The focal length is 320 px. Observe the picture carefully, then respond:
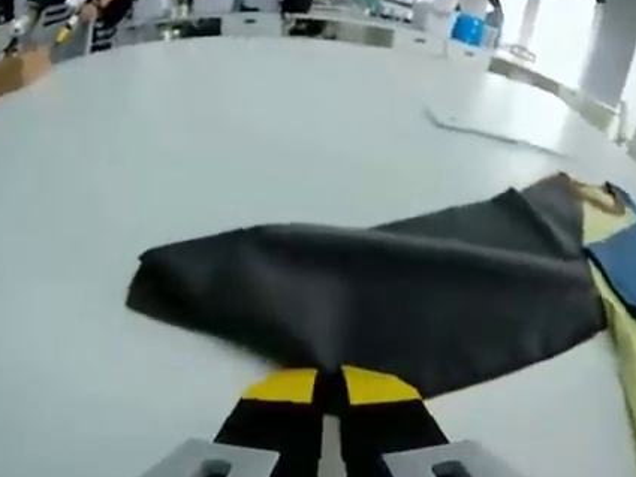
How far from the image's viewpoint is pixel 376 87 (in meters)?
0.447

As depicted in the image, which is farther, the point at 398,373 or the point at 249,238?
the point at 249,238

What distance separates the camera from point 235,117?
320 mm

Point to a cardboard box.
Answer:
(3, 74)

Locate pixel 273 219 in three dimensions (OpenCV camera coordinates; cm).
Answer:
(-2.9, -1.2, 20.1)

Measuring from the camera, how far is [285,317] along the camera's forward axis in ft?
0.447

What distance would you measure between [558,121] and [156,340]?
809mm

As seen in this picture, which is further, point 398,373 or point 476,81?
point 476,81

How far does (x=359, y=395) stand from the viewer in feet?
0.300

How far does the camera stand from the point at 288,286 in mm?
148

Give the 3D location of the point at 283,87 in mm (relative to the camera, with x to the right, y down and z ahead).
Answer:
(-49, -212, 409)

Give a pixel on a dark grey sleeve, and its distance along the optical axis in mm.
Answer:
(389, 284), 154 mm

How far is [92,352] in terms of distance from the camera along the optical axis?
12.5 cm

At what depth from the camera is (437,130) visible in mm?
344

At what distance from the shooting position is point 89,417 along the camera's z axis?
99mm

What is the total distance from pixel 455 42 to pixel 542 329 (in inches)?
92.64

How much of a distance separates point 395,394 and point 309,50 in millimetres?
744

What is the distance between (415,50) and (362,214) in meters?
2.196

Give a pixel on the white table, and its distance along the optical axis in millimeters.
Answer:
(133, 165), 243 millimeters

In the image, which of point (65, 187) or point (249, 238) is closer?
point (249, 238)
